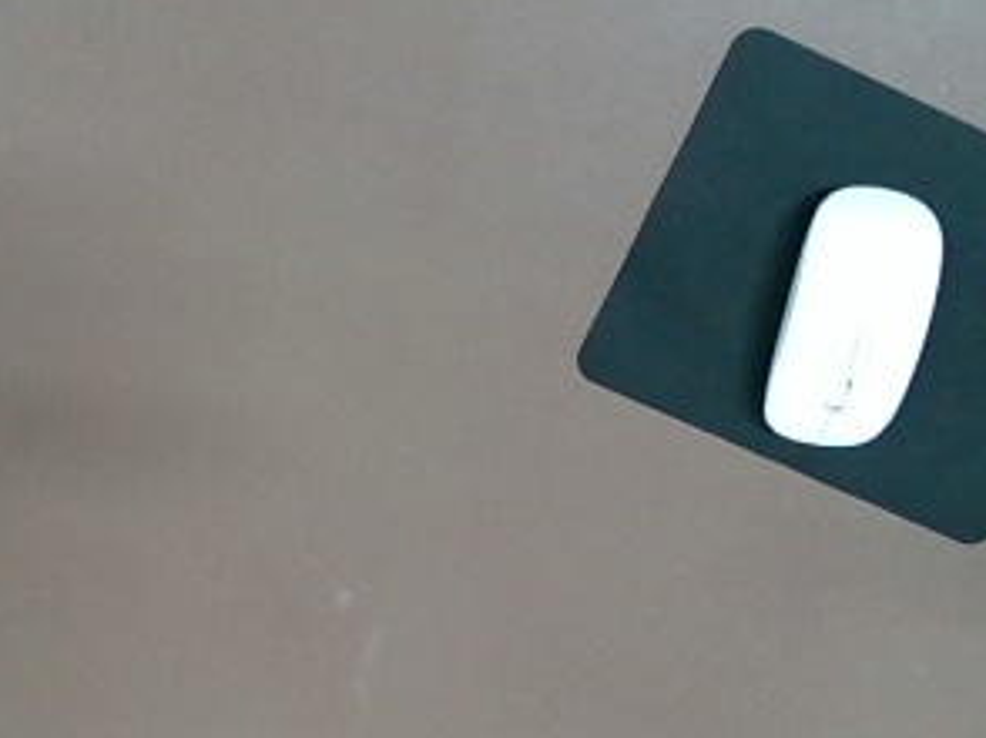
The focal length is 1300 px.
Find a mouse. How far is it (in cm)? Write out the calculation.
Pixel: (860, 313)
Opposite edges: (825, 443), (888, 189)
Apparent span = √((888 - 825)² + (443 - 189)²) = 262 px
True span ≈ 10.9 cm
Distance = focal length × true span / apparent span = 1300 × 10.9 / 262 = 54.1 cm
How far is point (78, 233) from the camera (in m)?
0.558
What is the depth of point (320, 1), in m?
0.531
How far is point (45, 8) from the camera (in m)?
0.535
